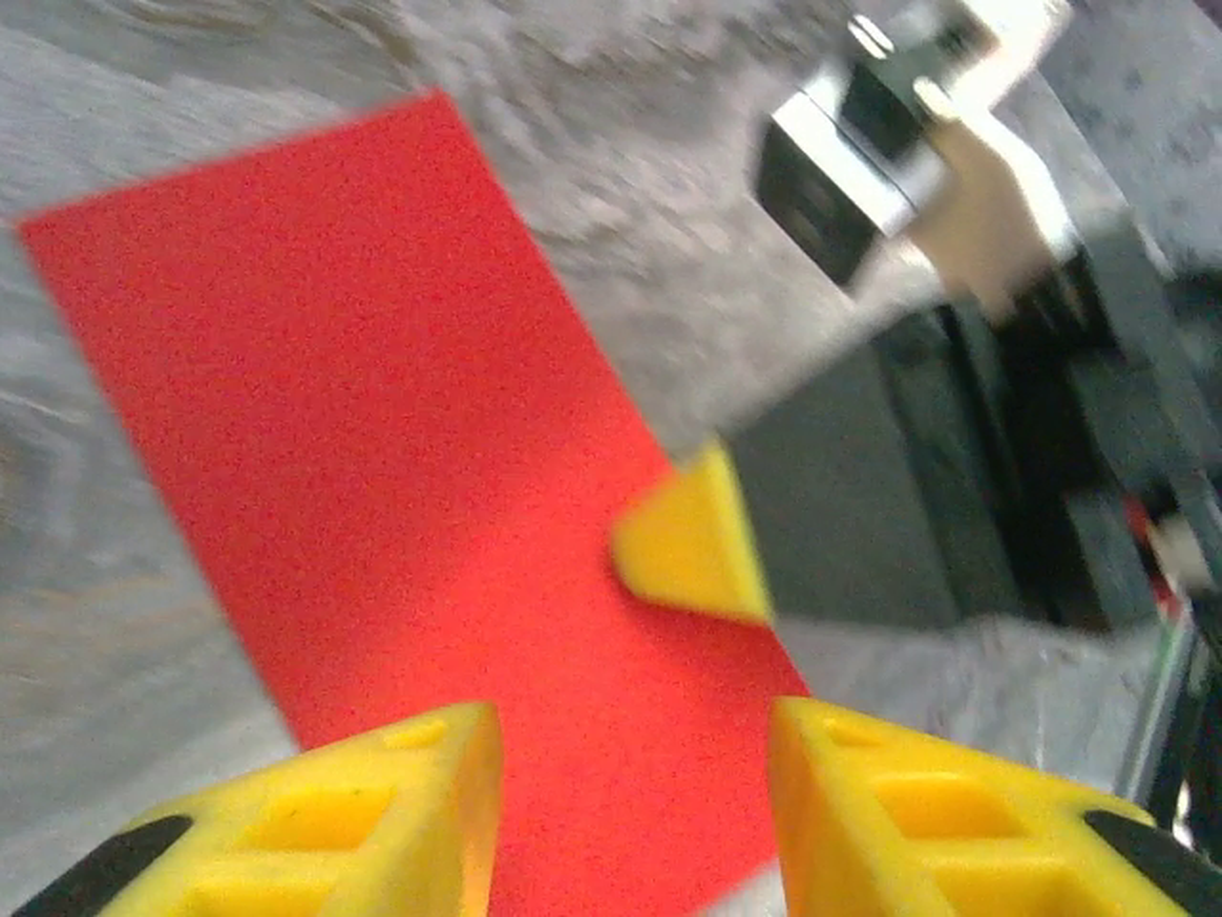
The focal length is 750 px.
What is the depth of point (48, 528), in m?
0.141
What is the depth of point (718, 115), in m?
0.280
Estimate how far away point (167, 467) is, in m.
0.154
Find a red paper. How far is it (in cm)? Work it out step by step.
Position in the image: (382, 421)
Opposite edges: (241, 640), (630, 402)
Size in the image = √((630 − 241)² + (640 − 402)²) = 456 px
True size ≈ 11.0 cm
Distance = focal length × true size ÷ size in the image = 750 × 11.0 ÷ 456 = 18.1 cm
